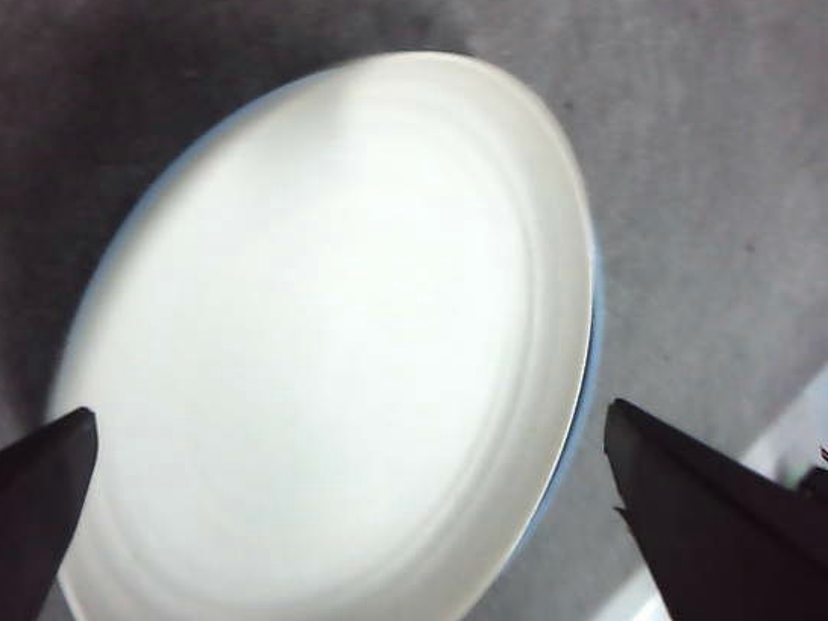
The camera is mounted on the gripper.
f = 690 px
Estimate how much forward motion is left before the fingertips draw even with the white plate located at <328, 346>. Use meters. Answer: Around 0.099m to go.
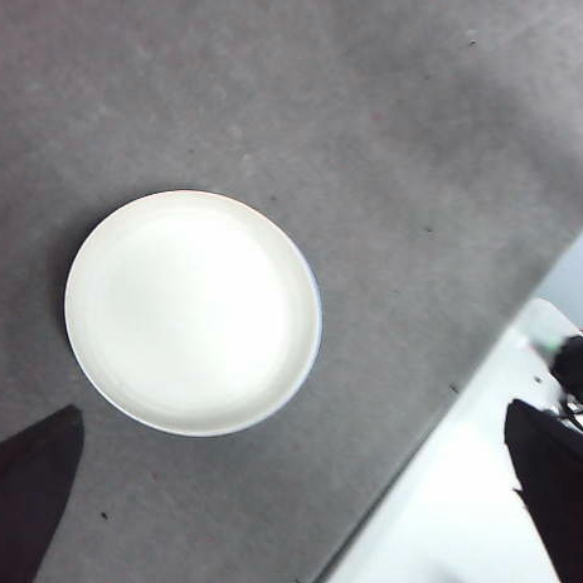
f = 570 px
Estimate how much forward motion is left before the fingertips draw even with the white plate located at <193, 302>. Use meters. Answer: Around 0.338m to go.
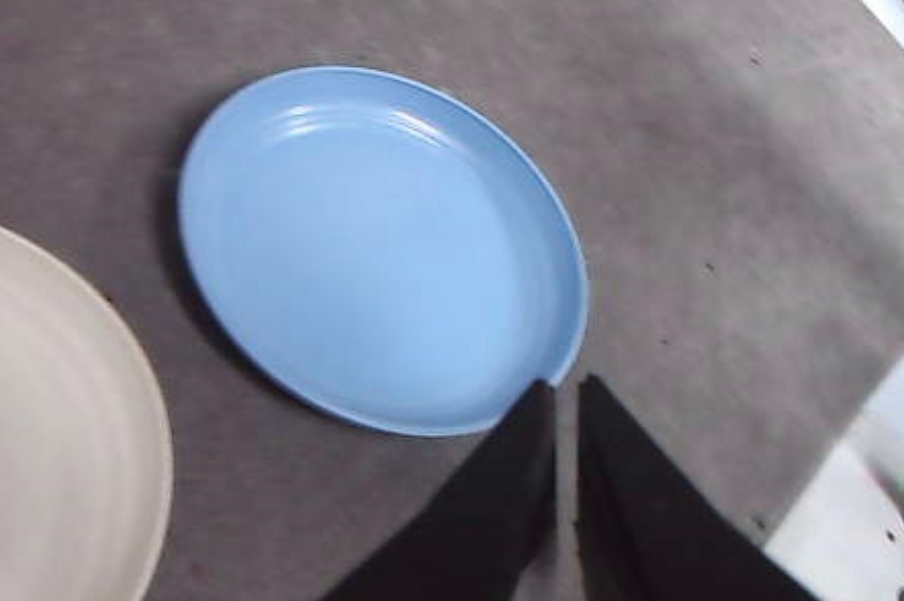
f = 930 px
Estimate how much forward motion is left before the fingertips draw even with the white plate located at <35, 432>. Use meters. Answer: Around 0.163m to go.
